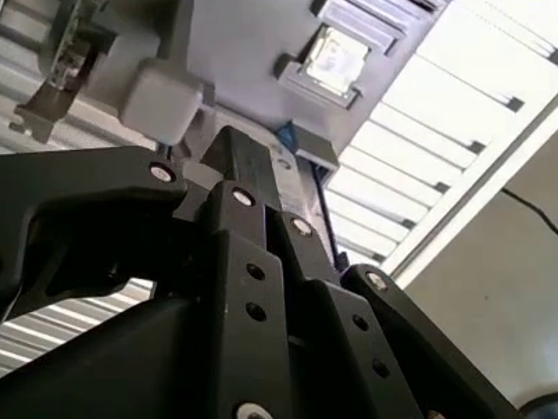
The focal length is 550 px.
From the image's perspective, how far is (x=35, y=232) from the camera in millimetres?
85

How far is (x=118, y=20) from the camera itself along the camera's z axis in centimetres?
32.7

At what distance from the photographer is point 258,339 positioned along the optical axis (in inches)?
3.05

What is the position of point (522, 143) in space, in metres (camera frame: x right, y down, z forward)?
(0.178, -0.049, 0.422)

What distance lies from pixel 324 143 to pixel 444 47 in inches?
3.96

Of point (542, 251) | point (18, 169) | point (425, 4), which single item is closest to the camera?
point (18, 169)

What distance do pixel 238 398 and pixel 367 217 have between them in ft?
1.278

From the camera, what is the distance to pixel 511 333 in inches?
70.36

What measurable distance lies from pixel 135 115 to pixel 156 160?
11.4cm

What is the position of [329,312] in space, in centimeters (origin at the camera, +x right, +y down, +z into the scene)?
(0.8, 1.7, 9.5)

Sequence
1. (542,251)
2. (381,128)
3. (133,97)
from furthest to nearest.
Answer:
1. (542,251)
2. (381,128)
3. (133,97)

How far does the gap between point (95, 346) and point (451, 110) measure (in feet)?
1.214

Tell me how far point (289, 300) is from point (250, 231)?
0.015 metres

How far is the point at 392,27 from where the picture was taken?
345 mm

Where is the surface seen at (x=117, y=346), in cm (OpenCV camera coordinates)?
(-2.2, 1.8, 7.2)

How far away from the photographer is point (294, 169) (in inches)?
13.78

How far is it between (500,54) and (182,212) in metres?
0.331

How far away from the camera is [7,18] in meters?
0.326

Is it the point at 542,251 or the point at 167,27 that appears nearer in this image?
the point at 167,27

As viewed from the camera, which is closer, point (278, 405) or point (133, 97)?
point (278, 405)

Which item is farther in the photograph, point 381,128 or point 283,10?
point 381,128

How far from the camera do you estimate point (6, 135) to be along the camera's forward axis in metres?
0.372

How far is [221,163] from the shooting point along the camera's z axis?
0.145 meters
